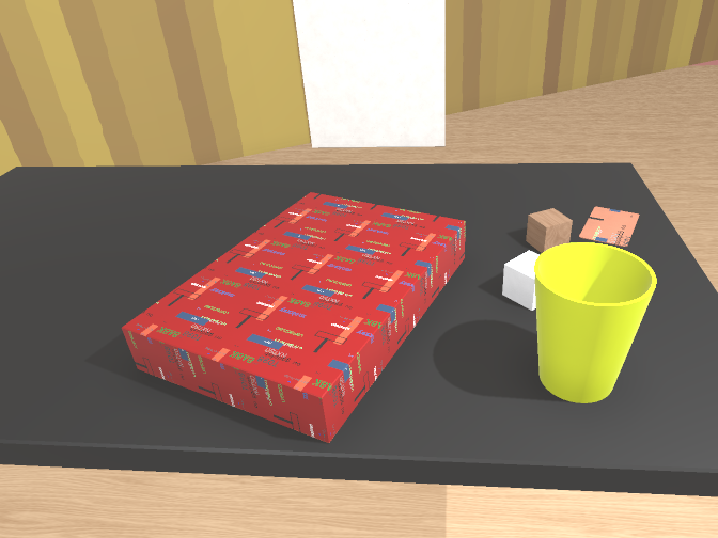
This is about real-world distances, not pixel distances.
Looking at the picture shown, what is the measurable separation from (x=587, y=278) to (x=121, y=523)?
1.32 meters

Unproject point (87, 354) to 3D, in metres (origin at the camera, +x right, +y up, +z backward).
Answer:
(-0.247, -0.079, -0.536)

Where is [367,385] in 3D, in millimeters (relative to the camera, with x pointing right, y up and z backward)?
(7, -95, -459)

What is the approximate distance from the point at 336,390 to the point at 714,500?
1.27 m

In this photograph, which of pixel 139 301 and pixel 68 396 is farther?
pixel 139 301

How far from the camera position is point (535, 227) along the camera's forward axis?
0.62 metres

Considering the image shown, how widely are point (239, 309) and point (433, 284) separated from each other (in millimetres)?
184

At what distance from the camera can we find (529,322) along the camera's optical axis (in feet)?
1.70

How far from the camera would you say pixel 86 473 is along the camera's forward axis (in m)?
1.51

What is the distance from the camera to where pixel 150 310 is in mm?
503

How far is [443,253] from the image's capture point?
1.825ft

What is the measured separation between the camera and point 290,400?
417mm

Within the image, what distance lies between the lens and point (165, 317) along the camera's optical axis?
492mm

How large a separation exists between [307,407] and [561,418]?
192 mm

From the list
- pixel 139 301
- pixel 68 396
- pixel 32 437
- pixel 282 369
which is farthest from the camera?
pixel 139 301

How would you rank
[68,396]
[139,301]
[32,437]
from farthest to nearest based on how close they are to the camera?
[139,301] → [68,396] → [32,437]

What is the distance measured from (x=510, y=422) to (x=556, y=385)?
0.05 metres

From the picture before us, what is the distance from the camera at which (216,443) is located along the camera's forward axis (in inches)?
17.02

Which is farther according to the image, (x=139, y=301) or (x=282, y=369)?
(x=139, y=301)

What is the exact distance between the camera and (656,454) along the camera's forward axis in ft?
1.26

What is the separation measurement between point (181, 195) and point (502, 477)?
60.6cm

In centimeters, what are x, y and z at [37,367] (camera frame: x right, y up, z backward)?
(-28.5, -8.8, -52.7)
